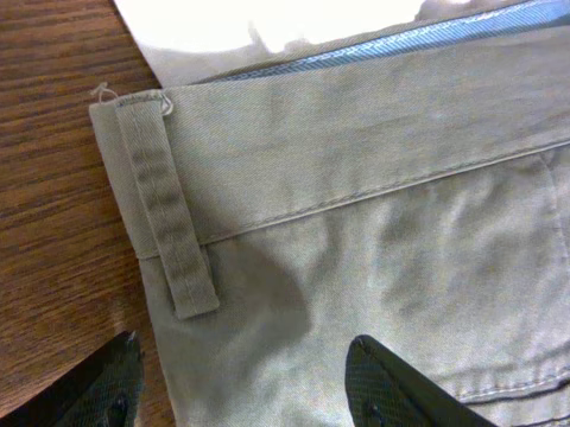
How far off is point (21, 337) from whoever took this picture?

The distance between the lens and point (21, 337) is 9.0 cm.

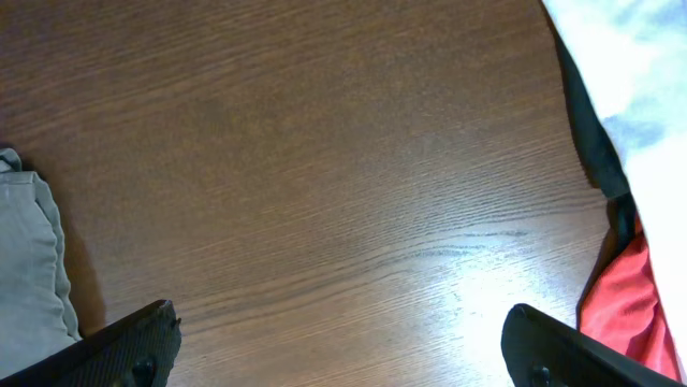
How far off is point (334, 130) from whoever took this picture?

The distance between the lens and point (334, 130) is 24.7 cm.

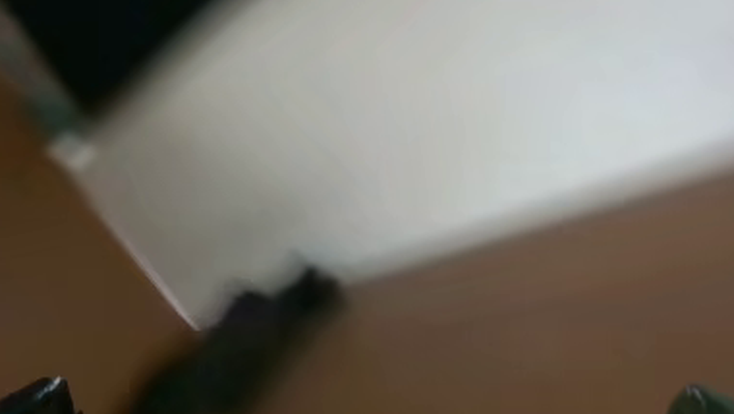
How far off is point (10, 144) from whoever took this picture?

The distance between the lens and point (10, 144) is 104.1 cm.

